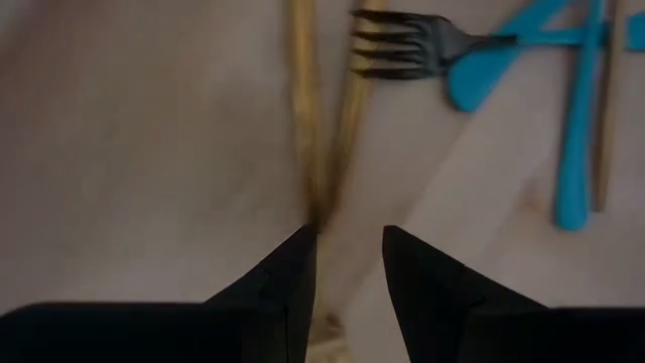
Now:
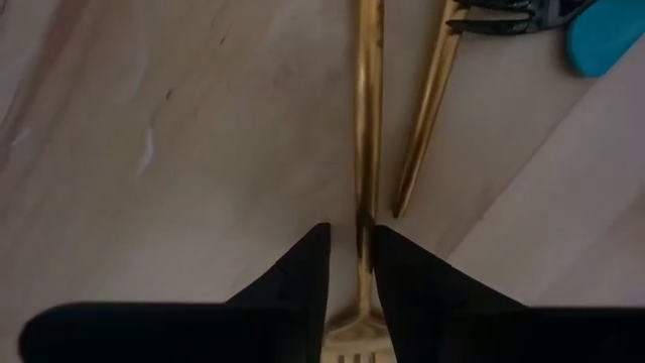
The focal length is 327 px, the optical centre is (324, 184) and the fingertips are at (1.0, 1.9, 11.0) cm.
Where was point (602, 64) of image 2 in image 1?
[474, 101]
